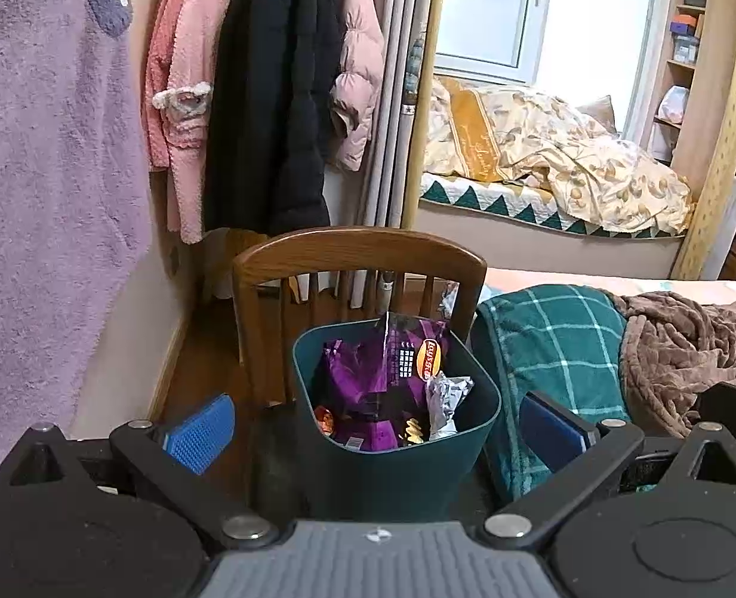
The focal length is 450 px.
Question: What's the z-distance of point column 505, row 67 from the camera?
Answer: Depth: 2.103 m.

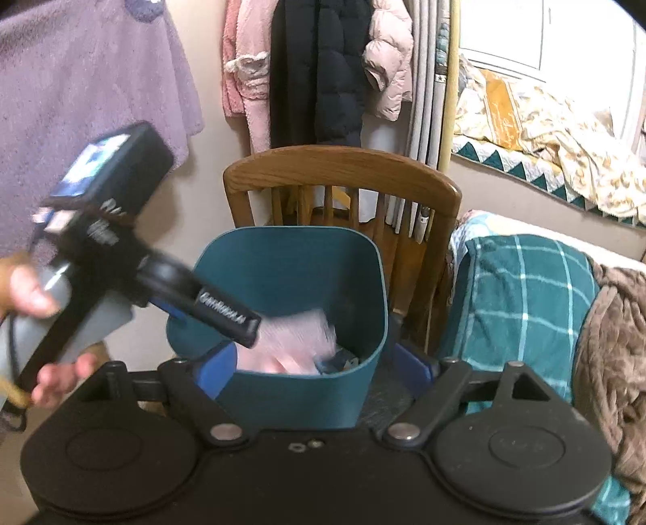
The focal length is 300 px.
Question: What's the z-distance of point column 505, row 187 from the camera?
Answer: Depth: 1.253 m.

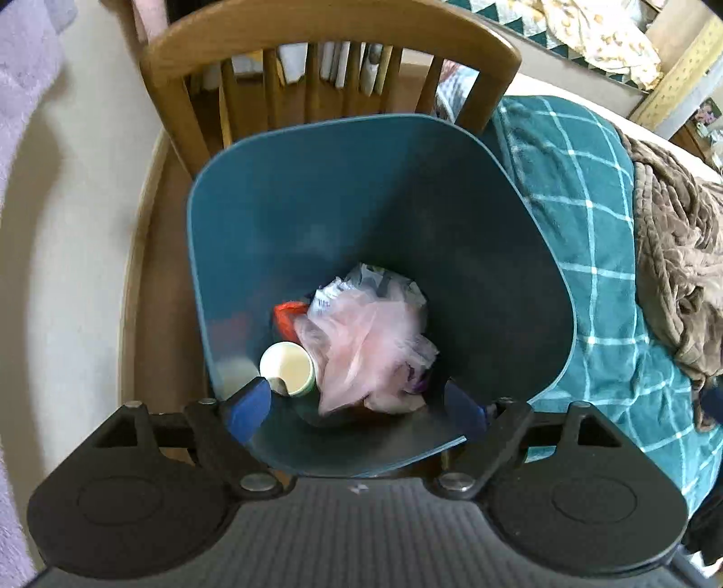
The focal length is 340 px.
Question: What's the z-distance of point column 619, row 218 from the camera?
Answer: Depth: 0.411 m.

